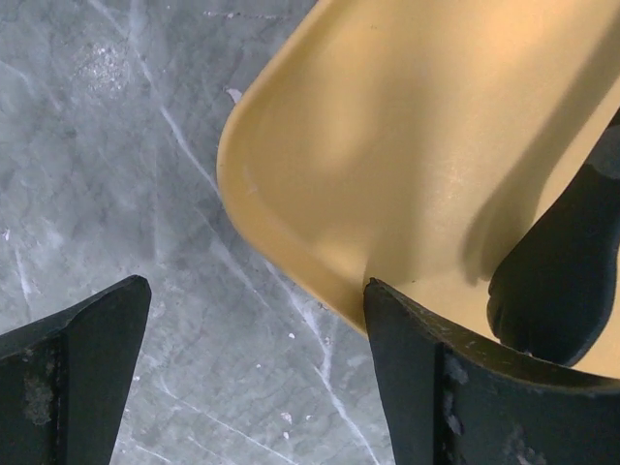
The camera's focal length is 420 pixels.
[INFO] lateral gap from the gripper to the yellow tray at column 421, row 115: 5 cm right.
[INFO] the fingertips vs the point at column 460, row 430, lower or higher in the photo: Higher.
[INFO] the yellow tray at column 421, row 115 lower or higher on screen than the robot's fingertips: Higher.
